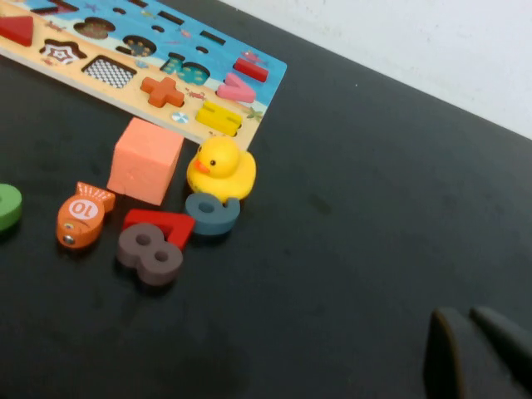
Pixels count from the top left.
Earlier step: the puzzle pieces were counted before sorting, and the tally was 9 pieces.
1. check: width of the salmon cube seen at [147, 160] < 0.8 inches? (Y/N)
N.
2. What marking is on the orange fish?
It has the number 10 in a pale circle.
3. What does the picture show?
A dark tabletop with a colorful puzzle board, a yellow rubber duck, a salmon cube, an orange fish piece and some numeral pieces, with part of a gripper at the lower right.
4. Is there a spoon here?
No, there isn't.
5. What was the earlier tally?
9 pieces
